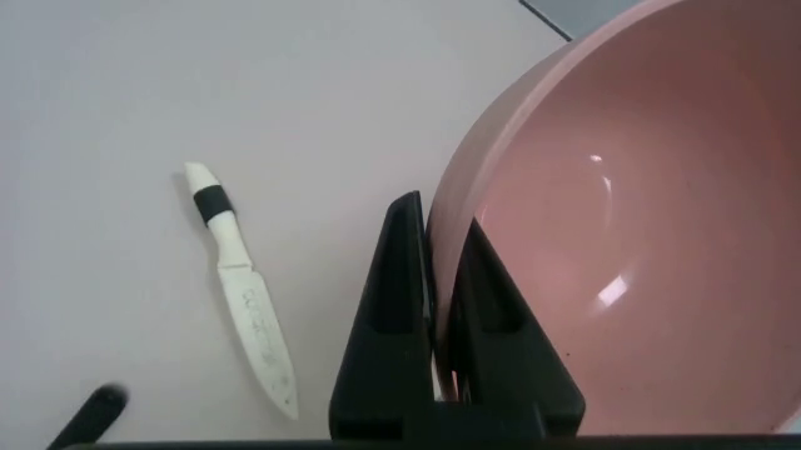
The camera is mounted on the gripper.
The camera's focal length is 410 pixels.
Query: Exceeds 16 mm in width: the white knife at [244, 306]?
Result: Yes.
